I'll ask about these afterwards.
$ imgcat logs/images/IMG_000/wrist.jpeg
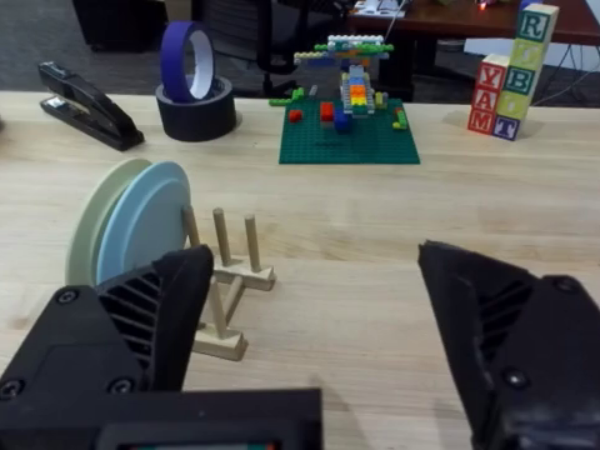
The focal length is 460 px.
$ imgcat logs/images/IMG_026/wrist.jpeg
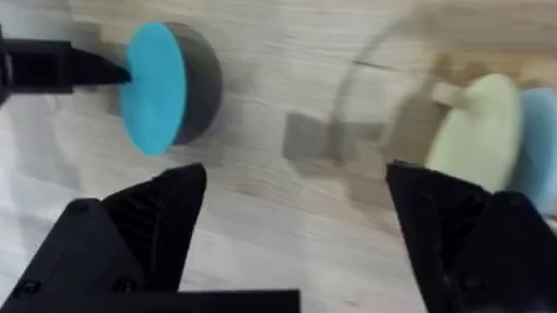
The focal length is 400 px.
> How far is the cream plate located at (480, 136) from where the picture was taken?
22.9 cm
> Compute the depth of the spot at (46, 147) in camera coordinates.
44.2 cm
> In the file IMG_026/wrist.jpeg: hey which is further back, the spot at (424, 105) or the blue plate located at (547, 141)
The spot at (424, 105)
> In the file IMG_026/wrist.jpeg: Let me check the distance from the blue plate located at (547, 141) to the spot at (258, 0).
24.1 cm
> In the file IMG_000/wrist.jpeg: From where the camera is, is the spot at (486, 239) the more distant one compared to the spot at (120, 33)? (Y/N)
N
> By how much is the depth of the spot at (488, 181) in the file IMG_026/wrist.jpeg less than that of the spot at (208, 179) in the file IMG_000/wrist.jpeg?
29.6 cm
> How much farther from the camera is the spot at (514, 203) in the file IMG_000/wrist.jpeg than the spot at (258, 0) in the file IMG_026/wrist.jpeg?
12.2 cm
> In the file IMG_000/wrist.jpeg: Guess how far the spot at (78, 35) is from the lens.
352.9 cm
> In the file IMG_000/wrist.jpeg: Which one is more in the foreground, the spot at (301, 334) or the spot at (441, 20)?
The spot at (301, 334)
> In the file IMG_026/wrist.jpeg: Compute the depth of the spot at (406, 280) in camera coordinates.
34.1 cm
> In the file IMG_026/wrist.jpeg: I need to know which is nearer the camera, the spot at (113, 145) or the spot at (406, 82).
The spot at (406, 82)
